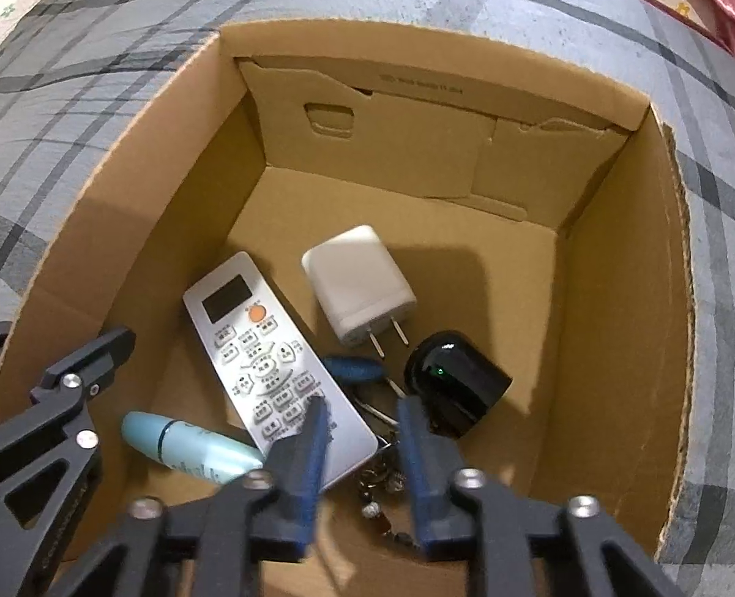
measured depth of the spot at pixel [347, 438]	6in.
the spot at pixel [52, 267] z-depth	4in.
the spot at pixel [100, 230] depth	5in.
the spot at pixel [190, 152] depth from viewpoint	6in.
larger camera distance the spot at pixel [472, 399] or the spot at pixel [621, 338]	The spot at pixel [472, 399].
the spot at pixel [505, 469] range from camera	6in.
true distance the spot at pixel [347, 438] to the spot at pixel [505, 469]	3in.
Euclidean the spot at pixel [190, 152]–the spot at pixel [621, 338]	8in.
